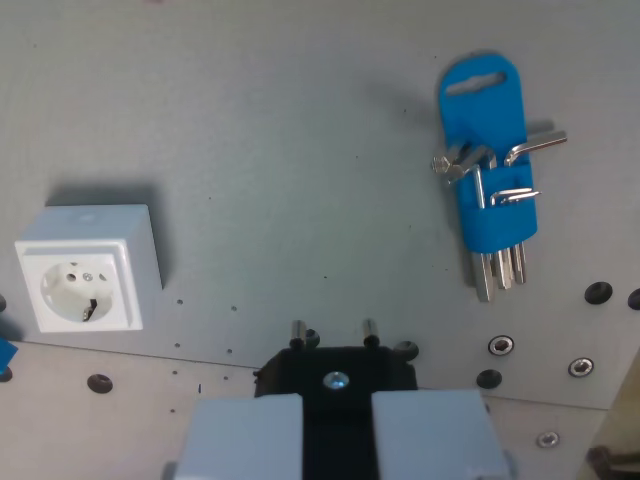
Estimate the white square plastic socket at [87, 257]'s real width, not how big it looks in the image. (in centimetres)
Approximately 7.5 centimetres
